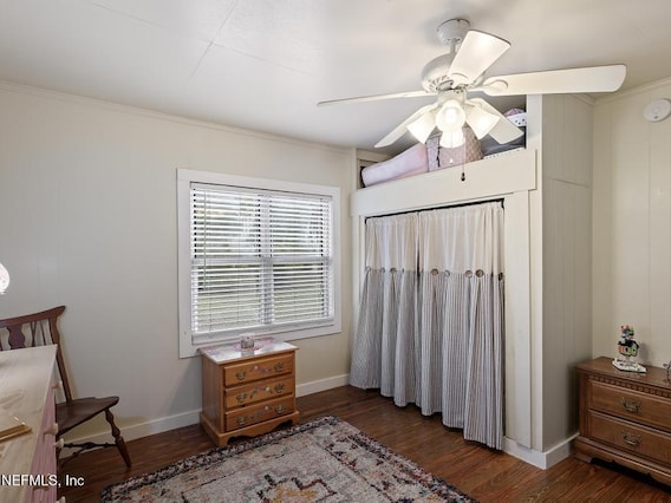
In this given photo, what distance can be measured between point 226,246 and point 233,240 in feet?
0.26

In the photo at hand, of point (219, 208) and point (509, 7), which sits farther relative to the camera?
point (219, 208)

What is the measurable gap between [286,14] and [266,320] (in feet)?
7.89

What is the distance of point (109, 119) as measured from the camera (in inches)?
99.6

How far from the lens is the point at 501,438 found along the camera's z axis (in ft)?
7.92

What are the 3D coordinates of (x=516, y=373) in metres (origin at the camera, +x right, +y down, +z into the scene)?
(1.18, 0.80, 2.37)

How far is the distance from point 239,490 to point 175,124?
8.45 feet

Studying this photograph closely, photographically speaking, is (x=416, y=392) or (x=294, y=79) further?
(x=416, y=392)

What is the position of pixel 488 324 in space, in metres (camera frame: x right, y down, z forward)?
(1.05, 0.50, 2.50)

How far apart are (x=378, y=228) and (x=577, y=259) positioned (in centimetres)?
161

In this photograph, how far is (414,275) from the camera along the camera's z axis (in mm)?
3147

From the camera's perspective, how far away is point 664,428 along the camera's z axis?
206 centimetres

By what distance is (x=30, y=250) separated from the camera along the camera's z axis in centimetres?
227

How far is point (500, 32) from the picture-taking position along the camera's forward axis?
1747 mm

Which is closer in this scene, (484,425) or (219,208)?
(484,425)

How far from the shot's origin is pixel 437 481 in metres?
2.14

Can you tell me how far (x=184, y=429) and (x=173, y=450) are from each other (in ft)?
1.00

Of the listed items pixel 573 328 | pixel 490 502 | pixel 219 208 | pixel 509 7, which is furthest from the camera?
pixel 219 208

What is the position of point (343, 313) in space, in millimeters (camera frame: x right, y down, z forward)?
(75, 639, 3721)

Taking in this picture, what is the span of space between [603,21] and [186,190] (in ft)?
8.98

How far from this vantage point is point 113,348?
2.54 meters

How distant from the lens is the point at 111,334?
8.32 ft

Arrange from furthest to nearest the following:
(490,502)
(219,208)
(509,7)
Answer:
(219,208) → (490,502) → (509,7)
